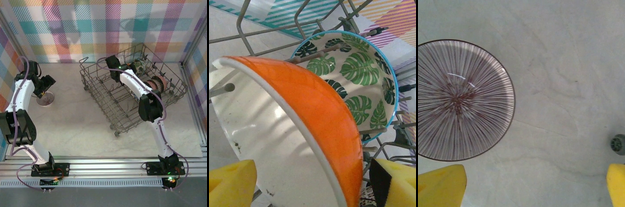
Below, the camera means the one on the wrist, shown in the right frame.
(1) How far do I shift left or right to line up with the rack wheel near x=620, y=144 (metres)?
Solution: The off-center distance of the rack wheel near x=620, y=144 from the gripper centerline is 0.143 metres to the right.
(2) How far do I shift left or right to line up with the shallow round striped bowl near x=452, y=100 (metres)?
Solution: The off-center distance of the shallow round striped bowl near x=452, y=100 from the gripper centerline is 0.096 metres to the left.
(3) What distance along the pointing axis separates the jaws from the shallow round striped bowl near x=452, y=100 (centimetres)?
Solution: Along the gripper's pointing direction, the shallow round striped bowl near x=452, y=100 lies ahead of the fingertips by 11.9 centimetres.
